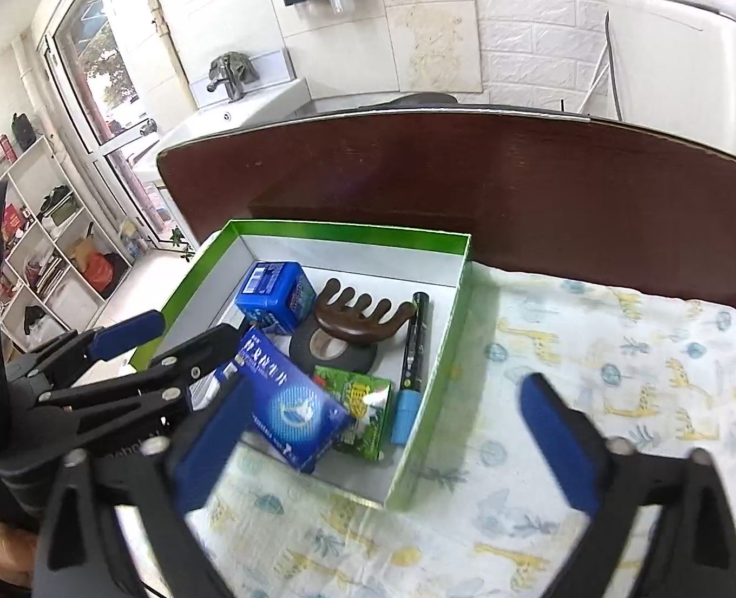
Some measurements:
Question: i need the depth for the spot at pixel (284, 110)
Give it in cm. A rough figure will do. Write numbers in words.
Answer: Sixty-nine centimetres.

Question: Camera-to-spot at pixel (152, 211) range? Give it in cm. A rough figure will do. Write numbers in words.
Answer: One hundred eighty-seven centimetres.

Question: Next, the distance between the spot at pixel (152, 211) and the spot at pixel (284, 110). Give it in cm. A rough figure will do. Write numbers in words.
Answer: One hundred seventy-five centimetres.

Question: Is the spot at pixel (161, 359) more in the foreground than the spot at pixel (124, 323)? Answer yes or no.
Answer: Yes.

Question: Is the spot at pixel (554, 505) more remote from the camera than the spot at pixel (545, 437)? Answer yes or no.
Answer: Yes.

Question: Guess how far the spot at pixel (665, 374) is from the lens. Give it in cm. A rough figure will do. Write numbers in words.
Answer: Nineteen centimetres.

Question: The spot at pixel (545, 437) and the spot at pixel (161, 359): distance? Give it in cm. A rough figure will do. Write numbers in words.
Answer: Fifteen centimetres.

